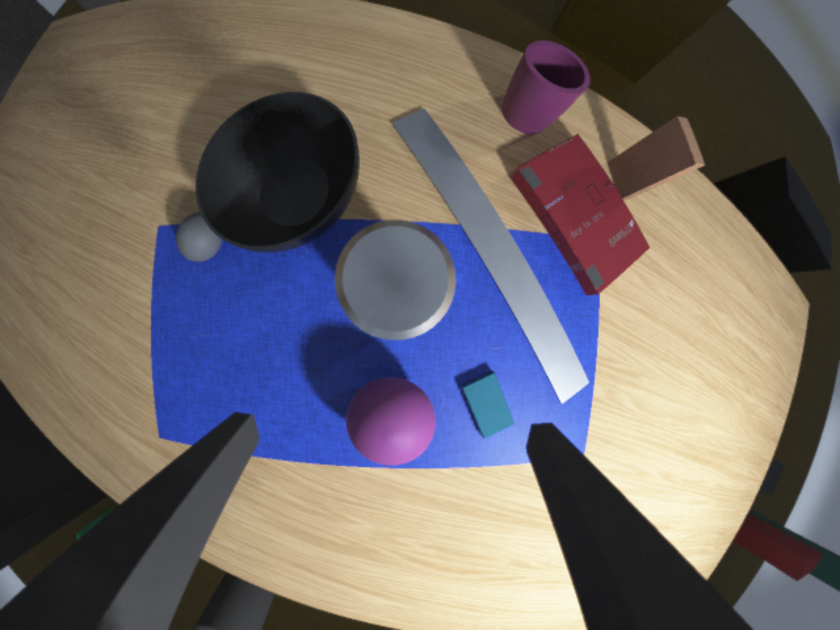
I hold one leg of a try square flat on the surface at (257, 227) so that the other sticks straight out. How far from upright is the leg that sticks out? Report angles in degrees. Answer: 46 deg
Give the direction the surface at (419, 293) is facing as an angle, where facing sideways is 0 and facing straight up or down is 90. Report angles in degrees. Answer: 90 deg
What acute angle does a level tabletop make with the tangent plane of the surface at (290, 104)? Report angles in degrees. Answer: 85 deg
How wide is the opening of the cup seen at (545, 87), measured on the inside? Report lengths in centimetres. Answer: 4.9 cm
